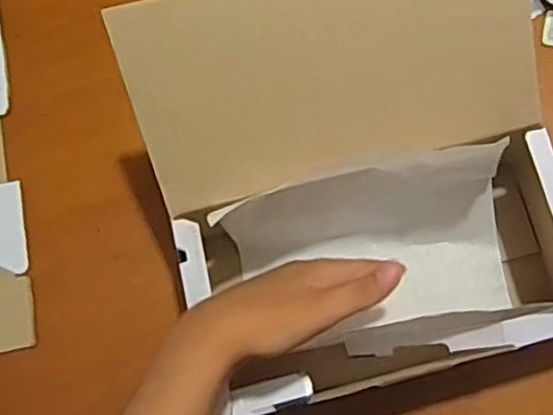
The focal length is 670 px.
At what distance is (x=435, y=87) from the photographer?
0.462 metres

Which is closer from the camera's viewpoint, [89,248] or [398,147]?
[398,147]

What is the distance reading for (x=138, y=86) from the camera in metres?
0.451

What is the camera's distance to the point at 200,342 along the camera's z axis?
0.378 m

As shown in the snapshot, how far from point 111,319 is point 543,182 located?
14.31 inches

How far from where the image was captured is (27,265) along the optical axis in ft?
1.936

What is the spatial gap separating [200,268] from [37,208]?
20.1 cm

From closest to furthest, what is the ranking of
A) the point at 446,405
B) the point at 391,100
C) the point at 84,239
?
the point at 391,100 < the point at 446,405 < the point at 84,239

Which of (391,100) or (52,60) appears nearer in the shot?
(391,100)

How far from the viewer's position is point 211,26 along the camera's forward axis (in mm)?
437

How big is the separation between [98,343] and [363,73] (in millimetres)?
312

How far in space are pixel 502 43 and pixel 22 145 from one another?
415 mm

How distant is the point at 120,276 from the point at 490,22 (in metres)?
0.361

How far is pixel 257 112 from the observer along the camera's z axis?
1.508ft

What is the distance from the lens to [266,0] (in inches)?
17.01

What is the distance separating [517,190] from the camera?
0.554 m

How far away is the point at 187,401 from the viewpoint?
371 mm

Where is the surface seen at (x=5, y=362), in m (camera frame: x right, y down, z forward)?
(-0.215, 0.124, 0.573)

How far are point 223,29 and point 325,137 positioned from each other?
0.100 m

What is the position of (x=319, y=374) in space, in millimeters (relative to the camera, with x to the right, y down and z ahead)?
(35, 128, 522)

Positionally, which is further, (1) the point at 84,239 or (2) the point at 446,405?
(1) the point at 84,239

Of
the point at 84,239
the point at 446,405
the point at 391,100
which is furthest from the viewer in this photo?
the point at 84,239

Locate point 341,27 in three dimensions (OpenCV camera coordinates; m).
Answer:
(0.044, -0.121, 0.445)
